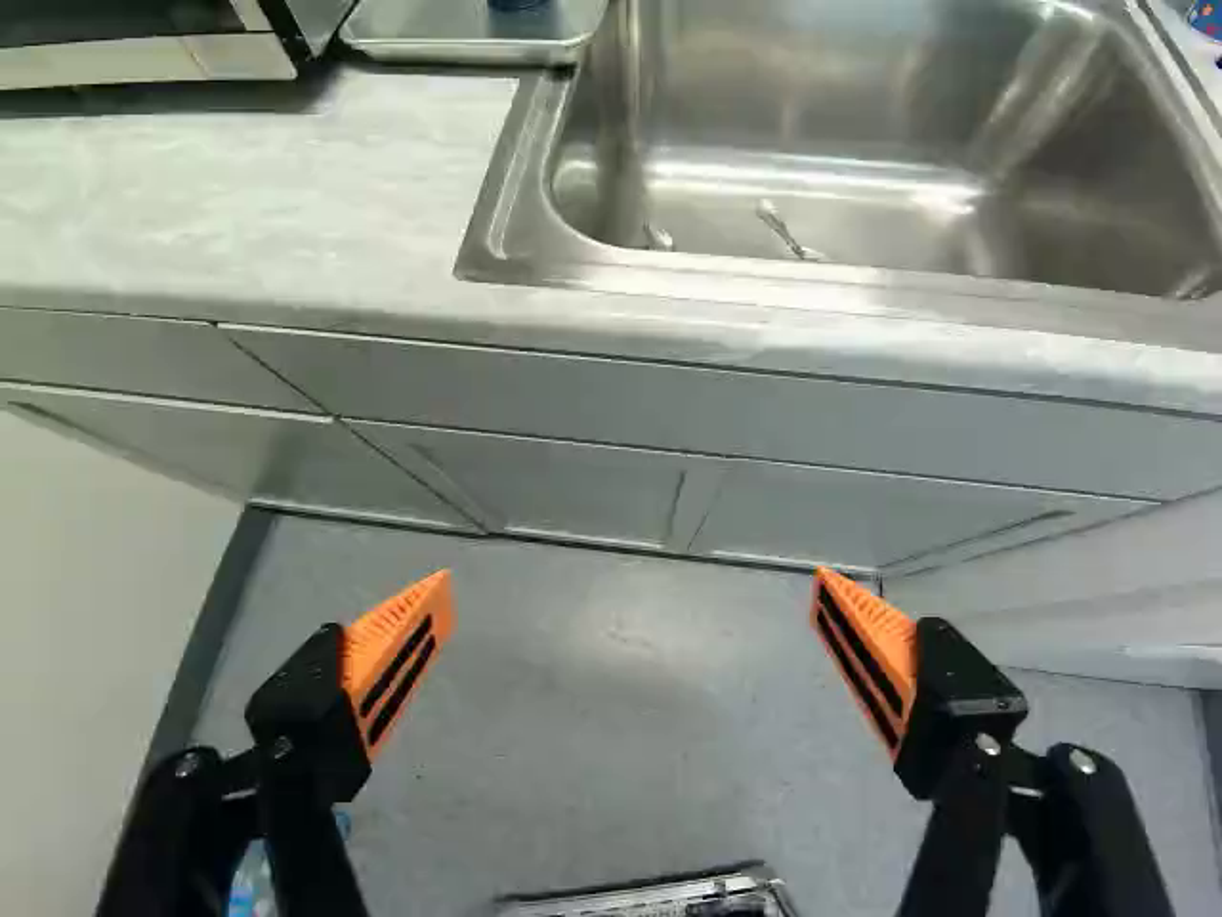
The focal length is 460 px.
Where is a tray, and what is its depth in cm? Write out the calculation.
Location: (455, 50)
Opposite edges: (338, 34), (590, 34)
Apparent span = 590 - 338 = 252 px
True span ≈ 22.5 cm
Distance = focal length × true span / apparent span = 460 × 22.5 / 252 = 41.1 cm
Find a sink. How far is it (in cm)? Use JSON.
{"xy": [821, 94], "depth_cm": 53.7}
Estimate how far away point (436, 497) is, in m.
0.79
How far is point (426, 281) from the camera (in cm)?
32.9
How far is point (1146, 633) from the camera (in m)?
0.49
